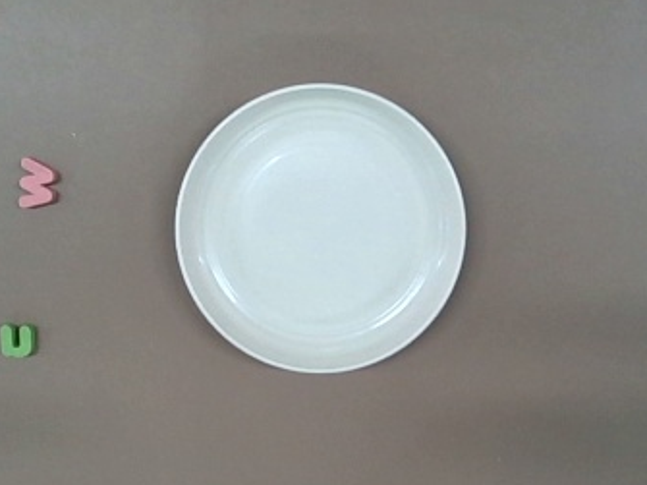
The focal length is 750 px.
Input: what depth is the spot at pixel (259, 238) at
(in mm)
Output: roughly 532 mm
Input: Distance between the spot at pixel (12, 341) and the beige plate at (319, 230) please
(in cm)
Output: roughly 24.3 cm
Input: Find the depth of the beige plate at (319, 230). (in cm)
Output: roughly 53.1 cm
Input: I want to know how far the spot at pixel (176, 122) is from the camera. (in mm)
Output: roughly 528 mm
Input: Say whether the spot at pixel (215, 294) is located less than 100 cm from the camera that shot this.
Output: yep
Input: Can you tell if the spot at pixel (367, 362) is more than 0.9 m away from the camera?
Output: nope
